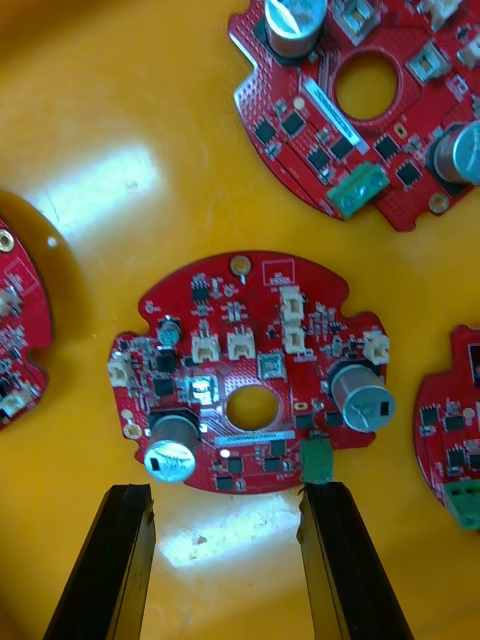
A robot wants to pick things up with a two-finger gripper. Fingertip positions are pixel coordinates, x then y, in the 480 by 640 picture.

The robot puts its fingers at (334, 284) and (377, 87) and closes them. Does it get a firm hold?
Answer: No

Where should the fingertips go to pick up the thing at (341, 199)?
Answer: [[321, 151], [384, 226]]

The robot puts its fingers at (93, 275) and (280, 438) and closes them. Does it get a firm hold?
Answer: No

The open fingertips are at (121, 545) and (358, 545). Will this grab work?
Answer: No

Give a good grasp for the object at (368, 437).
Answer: [[112, 459], [363, 453]]

